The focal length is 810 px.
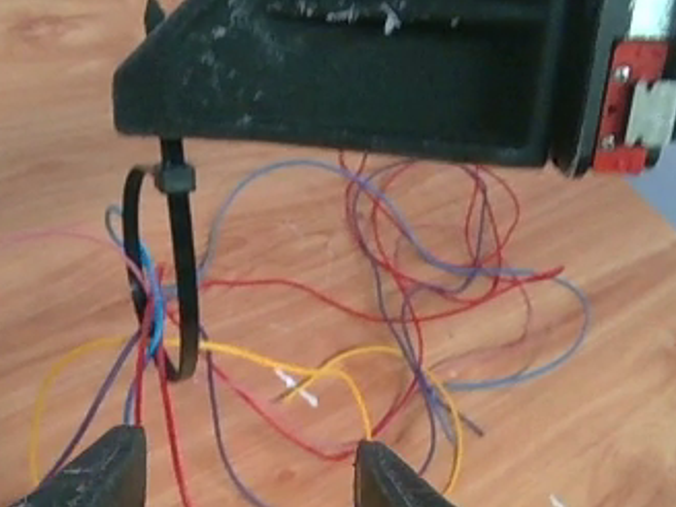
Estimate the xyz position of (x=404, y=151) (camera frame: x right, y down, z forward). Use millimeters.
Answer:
(12, -18, 151)

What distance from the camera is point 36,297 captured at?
338mm

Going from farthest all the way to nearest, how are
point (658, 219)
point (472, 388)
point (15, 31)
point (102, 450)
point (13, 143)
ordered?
1. point (658, 219)
2. point (15, 31)
3. point (472, 388)
4. point (13, 143)
5. point (102, 450)

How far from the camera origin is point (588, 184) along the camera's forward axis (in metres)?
0.615

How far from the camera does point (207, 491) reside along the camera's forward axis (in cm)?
31.3

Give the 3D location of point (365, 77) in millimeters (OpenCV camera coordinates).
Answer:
(5, -31, 151)

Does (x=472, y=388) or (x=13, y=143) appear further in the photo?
(x=472, y=388)

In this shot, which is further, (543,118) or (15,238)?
(15,238)

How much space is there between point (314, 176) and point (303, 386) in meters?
0.151

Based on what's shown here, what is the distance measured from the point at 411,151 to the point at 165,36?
1.96 inches

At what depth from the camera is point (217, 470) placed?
32.1cm

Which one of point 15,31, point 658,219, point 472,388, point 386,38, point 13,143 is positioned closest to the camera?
point 386,38

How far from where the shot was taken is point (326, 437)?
358 millimetres

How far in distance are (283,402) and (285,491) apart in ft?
0.145

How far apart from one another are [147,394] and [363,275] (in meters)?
0.152

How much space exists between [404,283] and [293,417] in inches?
4.83

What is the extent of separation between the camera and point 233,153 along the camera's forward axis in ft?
1.515

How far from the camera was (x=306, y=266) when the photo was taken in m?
0.426

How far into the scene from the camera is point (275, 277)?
0.411 meters

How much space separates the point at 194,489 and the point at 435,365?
0.513 feet

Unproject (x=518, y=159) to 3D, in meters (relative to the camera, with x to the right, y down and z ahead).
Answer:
(0.030, -0.015, 0.143)

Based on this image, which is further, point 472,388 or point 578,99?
point 472,388

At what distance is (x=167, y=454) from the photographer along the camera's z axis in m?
0.316
